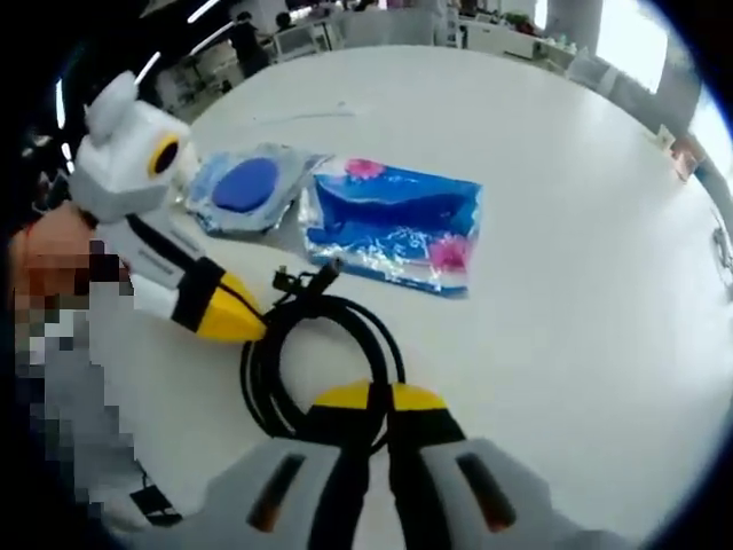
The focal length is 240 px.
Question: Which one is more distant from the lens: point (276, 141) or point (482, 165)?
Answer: point (276, 141)

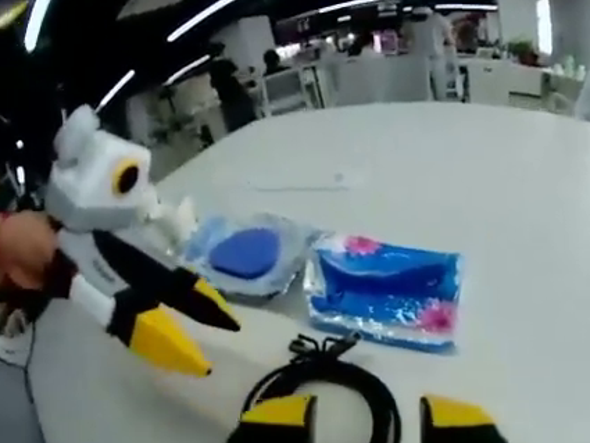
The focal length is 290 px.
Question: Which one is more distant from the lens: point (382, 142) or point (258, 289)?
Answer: point (382, 142)

